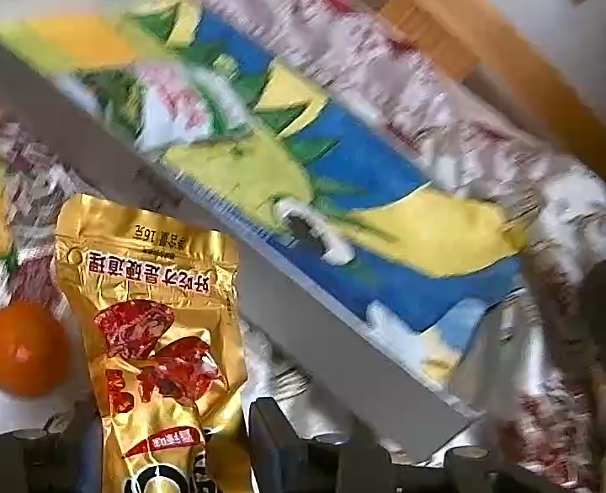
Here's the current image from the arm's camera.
Input: closest to cam between the point at (108, 126) and the gold snack pouch located at (163, 370)?
Output: the gold snack pouch located at (163, 370)
Input: Work out how far the small orange fruit located at (22, 347) is from the camera's viewpoint. Use millimeters.
Output: about 199 mm
Input: Which is farther away in this picture, the point at (101, 82) or the point at (22, 420)?
Output: the point at (101, 82)
Input: Need the closer of the point at (375, 188) and the point at (579, 409) to the camera.
Output: the point at (579, 409)
Input: Can you tell how far the point at (523, 372) is from the camera, in millimeters?
Output: about 353 mm
